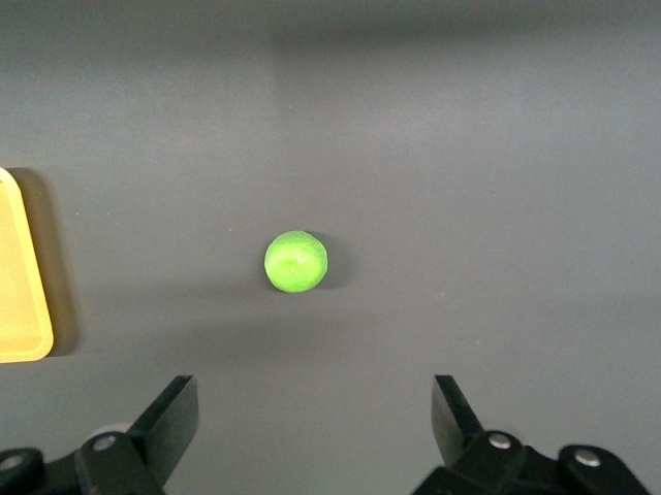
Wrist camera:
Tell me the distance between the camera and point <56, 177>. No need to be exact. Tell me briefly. 52 cm from the camera.
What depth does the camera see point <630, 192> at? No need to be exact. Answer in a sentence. It's roughly 50 cm from the lens.
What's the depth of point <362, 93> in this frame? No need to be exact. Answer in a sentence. It's 49 cm away.
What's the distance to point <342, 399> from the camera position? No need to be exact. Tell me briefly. Roughly 57 cm from the viewpoint.
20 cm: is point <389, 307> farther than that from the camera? yes
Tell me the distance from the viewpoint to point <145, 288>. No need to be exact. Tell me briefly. Somewhere near 54 cm.
